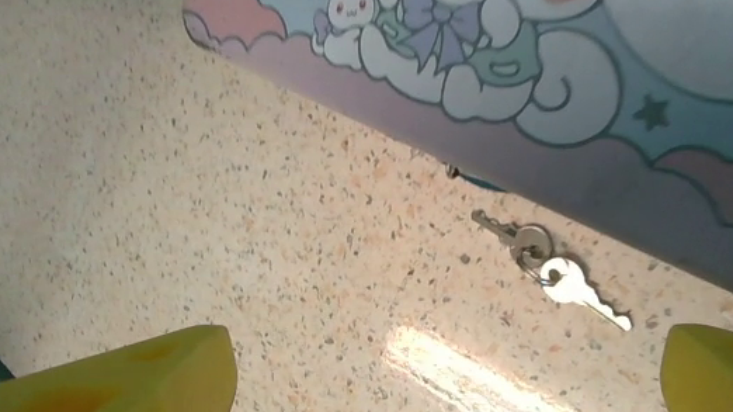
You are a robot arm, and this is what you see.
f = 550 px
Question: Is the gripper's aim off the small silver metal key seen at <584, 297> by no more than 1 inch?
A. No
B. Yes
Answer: A

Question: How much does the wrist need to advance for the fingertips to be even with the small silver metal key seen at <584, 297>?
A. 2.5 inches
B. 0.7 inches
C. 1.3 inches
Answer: A

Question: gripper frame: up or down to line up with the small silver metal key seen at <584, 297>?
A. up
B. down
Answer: B

